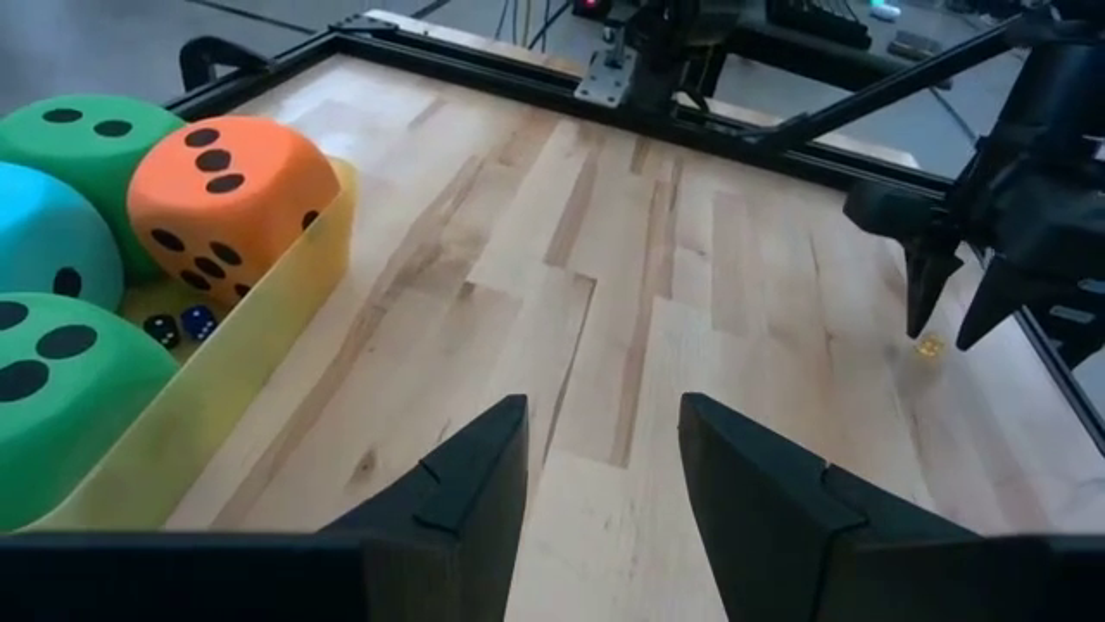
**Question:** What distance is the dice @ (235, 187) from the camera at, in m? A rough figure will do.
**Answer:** 0.28 m

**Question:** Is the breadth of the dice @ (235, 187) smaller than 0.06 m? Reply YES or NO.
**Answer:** NO

